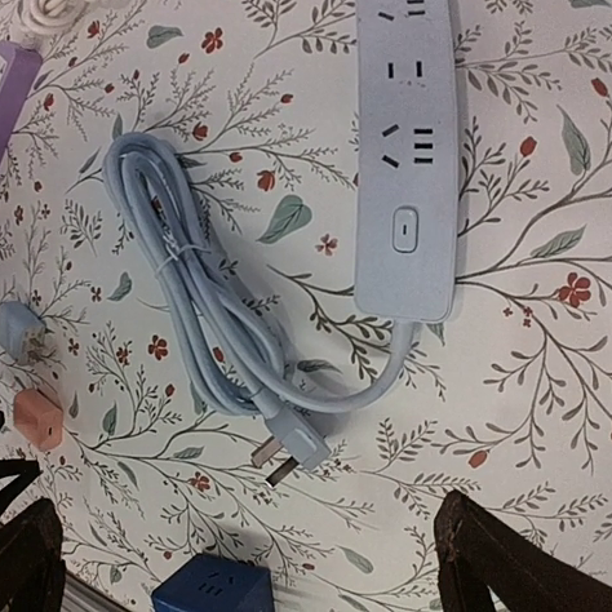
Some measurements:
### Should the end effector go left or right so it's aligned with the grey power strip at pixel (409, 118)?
Right.

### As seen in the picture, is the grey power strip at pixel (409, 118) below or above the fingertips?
Above.

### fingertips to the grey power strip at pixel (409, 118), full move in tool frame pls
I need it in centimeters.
6.9cm right, 8.7cm up, 12.0cm forward.

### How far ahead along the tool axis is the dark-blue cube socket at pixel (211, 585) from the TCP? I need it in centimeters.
8.4cm.

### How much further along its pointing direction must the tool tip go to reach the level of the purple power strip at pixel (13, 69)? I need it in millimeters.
308mm.

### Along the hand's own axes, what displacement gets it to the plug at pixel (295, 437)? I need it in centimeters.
2.4cm right, 5.8cm down, 9.5cm forward.

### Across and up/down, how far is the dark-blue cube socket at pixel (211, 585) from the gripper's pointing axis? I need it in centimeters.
2.2cm left, 18.6cm down.

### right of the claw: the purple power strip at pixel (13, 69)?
No.

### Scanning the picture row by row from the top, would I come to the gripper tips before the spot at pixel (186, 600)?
Yes.

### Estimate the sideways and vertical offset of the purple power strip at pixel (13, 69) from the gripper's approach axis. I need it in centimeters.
20.1cm left, 13.9cm up.

